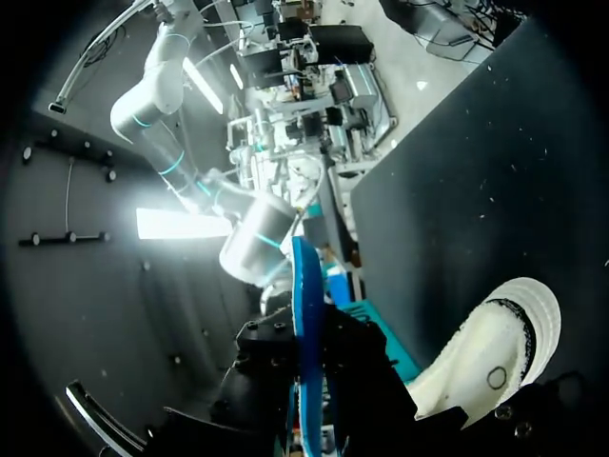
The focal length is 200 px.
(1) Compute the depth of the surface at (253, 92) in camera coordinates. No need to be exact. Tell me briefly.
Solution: About 481 cm.
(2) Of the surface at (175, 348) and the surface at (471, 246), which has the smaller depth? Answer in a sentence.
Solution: The closer one is the surface at (471, 246).
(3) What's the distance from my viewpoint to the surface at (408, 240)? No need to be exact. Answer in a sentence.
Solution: The surface at (408, 240) sits about 28 cm away.
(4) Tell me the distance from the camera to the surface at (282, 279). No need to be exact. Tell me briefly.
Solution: About 34 cm.
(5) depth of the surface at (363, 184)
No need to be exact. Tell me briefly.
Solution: Roughly 48 cm from the viewpoint.
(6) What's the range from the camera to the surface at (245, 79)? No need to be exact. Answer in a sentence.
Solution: It's 466 cm away.
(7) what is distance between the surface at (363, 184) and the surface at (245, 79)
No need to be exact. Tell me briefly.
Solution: Somewhere around 663 cm.
